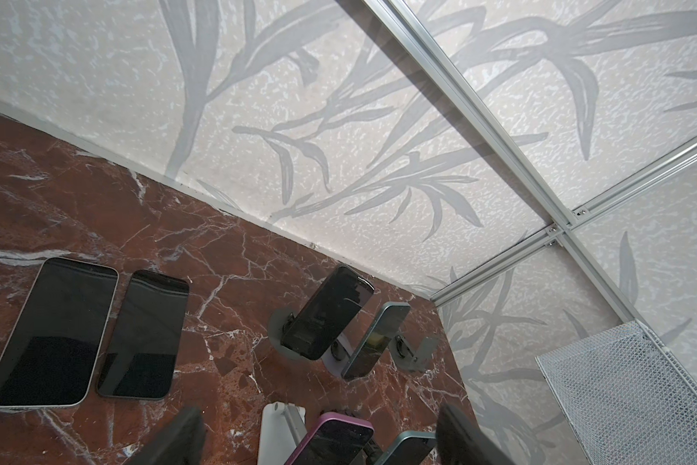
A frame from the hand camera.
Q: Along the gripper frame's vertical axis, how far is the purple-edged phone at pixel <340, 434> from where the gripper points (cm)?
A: 19.2 centimetres down
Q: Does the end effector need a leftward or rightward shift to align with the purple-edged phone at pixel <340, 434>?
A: right
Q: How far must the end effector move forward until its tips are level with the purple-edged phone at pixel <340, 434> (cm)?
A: approximately 12.4 centimetres
